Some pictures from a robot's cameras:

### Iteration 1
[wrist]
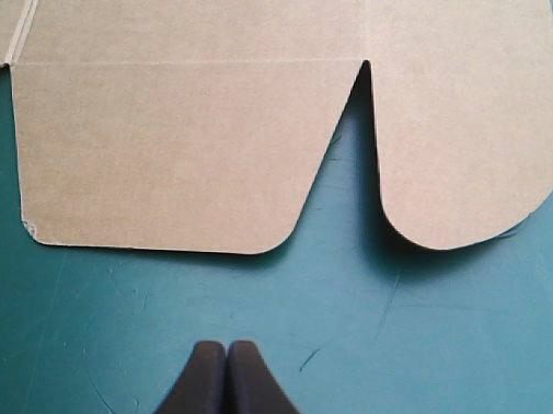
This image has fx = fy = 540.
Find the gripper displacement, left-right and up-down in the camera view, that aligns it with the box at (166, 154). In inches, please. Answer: Left by 1.0 inches, up by 0.8 inches.
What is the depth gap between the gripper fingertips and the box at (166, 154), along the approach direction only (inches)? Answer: About 6.0 inches.

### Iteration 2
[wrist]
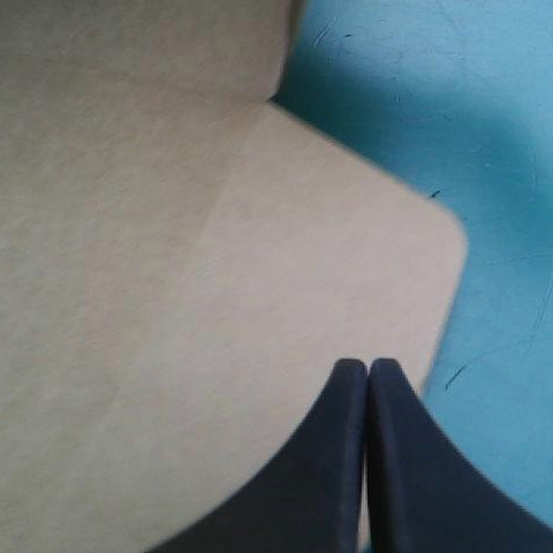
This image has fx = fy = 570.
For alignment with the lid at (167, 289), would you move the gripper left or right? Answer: Left.

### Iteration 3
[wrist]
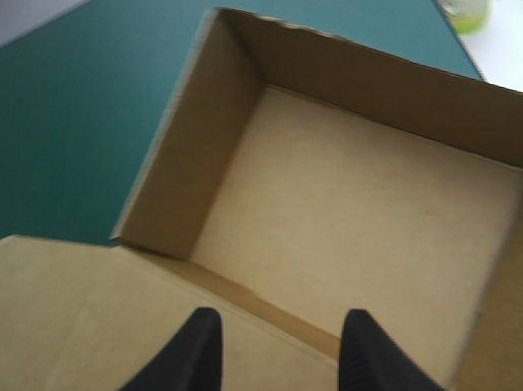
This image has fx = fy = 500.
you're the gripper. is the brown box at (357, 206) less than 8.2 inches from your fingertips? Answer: No.
